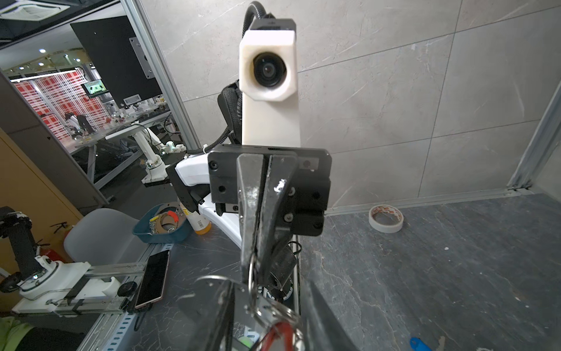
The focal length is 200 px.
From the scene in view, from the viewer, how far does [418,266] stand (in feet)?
1.596

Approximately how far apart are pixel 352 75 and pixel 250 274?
58.4 centimetres

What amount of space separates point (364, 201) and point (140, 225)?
0.887 metres

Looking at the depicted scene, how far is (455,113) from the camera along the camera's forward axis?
1.838ft

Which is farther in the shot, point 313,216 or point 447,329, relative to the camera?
point 447,329

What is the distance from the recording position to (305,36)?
0.499m

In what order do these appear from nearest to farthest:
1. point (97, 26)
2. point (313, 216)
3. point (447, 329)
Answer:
point (313, 216) < point (447, 329) < point (97, 26)

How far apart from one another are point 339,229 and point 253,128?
22.14 inches

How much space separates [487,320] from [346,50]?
62.1 centimetres

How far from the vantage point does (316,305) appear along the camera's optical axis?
0.239 ft

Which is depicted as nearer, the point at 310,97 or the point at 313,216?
the point at 313,216

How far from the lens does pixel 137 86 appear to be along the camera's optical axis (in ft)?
2.234

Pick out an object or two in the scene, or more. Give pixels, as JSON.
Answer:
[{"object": "blue key", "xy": [417, 343]}, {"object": "rings", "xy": [280, 333]}]

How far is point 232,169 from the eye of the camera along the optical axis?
157 mm

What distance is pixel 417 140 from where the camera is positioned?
60.9cm

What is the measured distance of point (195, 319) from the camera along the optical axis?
1.636 feet

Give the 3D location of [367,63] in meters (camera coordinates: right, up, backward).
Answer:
(0.263, 0.277, -0.517)

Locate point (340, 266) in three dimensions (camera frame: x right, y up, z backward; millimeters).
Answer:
(198, -230, -531)
